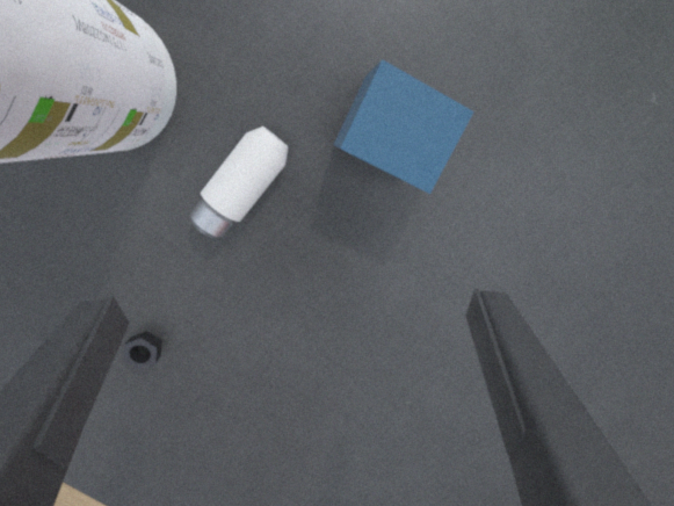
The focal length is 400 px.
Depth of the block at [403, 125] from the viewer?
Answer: 15.3 centimeters, roughly.
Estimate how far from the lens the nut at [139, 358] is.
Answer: About 21.8 centimeters from the camera.
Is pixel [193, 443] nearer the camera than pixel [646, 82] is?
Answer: No
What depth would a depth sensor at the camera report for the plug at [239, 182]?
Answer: Somewhere near 17.8 centimeters.
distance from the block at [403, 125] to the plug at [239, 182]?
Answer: About 7.4 centimeters, straight-line.
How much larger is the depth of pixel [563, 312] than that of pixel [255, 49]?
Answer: It's 4.9 centimeters farther away.
